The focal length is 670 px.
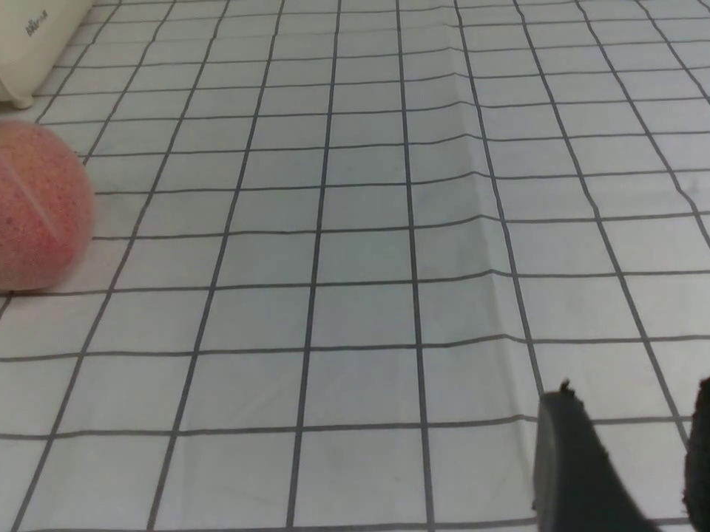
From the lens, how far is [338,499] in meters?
0.228

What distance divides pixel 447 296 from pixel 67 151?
0.592 feet

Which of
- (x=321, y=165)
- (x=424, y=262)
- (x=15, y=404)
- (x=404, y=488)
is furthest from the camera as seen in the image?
(x=321, y=165)

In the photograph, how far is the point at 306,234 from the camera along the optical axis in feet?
1.106

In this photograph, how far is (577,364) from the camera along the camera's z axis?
0.869ft

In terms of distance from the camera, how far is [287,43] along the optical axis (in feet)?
1.679

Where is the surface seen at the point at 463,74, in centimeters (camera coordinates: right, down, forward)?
(7.3, -12.9, 45.5)

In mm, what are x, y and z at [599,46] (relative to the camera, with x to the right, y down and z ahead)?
(173, -156, 476)

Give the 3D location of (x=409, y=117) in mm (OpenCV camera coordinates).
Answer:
(34, -92, 417)

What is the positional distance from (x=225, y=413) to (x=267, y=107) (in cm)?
24.1

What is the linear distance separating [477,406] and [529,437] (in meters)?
0.022

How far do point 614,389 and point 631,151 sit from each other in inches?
6.80

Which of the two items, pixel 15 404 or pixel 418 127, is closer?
pixel 15 404

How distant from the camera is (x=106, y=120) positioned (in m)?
0.437

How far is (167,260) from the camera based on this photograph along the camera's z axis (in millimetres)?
329

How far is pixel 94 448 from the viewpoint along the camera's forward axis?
25.0 cm

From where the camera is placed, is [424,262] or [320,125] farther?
[320,125]

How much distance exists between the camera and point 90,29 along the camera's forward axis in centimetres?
55.1

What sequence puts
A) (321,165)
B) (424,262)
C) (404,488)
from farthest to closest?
1. (321,165)
2. (424,262)
3. (404,488)

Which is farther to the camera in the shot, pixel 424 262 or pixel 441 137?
pixel 441 137

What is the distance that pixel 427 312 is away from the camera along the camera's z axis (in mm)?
290

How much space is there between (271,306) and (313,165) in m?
0.113

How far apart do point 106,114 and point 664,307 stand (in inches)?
13.84
